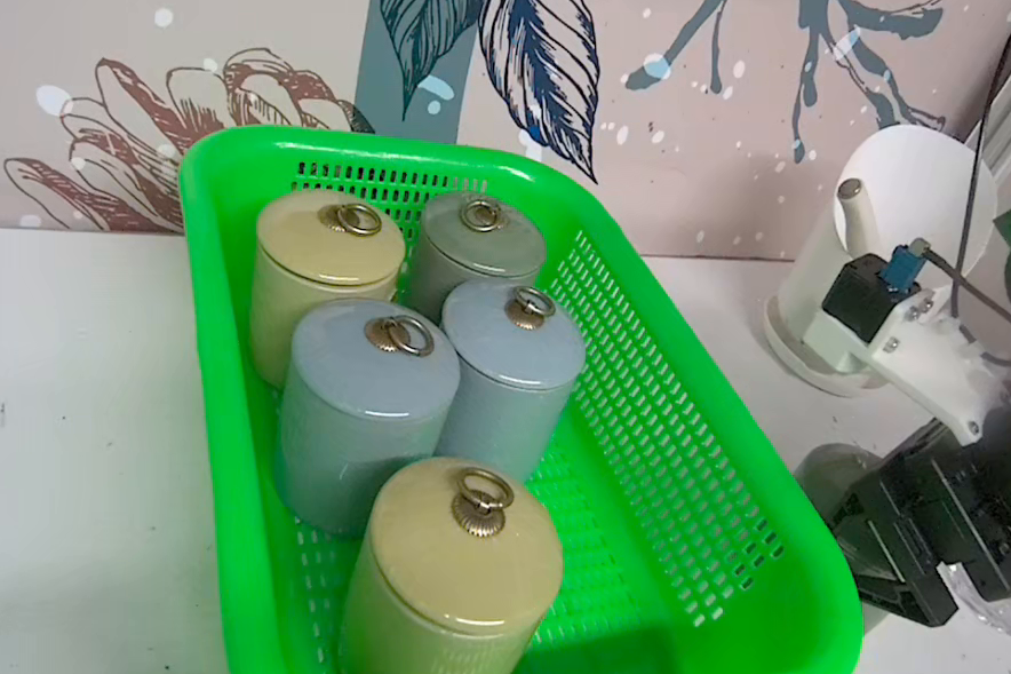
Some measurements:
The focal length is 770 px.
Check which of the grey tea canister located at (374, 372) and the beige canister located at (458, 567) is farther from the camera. The grey tea canister
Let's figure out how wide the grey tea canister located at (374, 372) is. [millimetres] 73 millimetres
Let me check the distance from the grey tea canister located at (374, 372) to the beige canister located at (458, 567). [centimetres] 10.1 centimetres
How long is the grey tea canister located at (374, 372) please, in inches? 4.3 inches
